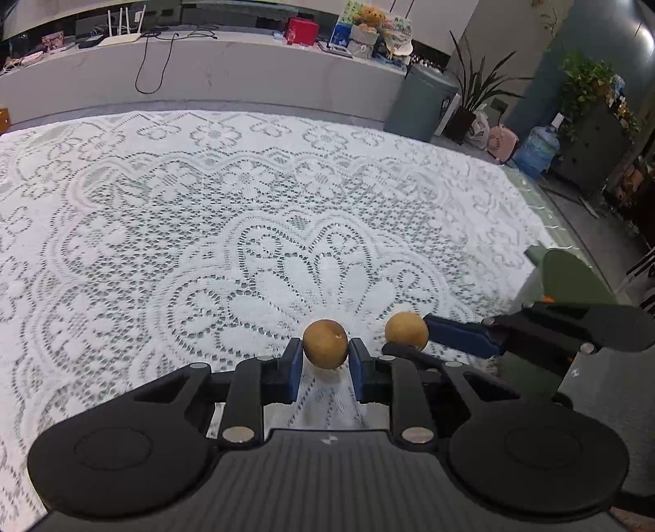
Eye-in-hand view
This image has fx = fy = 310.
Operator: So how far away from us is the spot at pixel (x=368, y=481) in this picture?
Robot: Roughly 47 millimeters from the viewpoint.
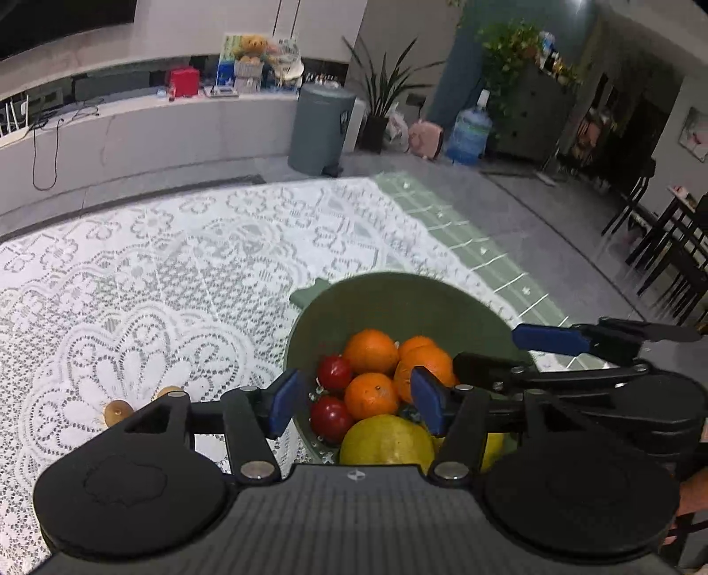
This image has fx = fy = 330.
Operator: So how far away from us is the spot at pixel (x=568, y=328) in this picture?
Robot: Roughly 172 millimeters from the viewpoint.
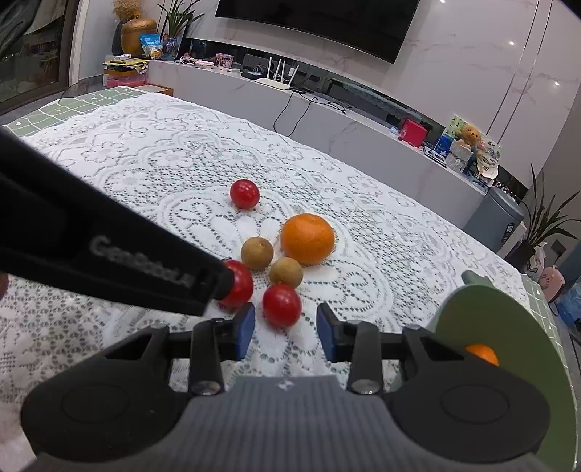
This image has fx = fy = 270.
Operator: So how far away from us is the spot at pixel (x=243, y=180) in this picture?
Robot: Roughly 274 millimeters from the viewpoint.
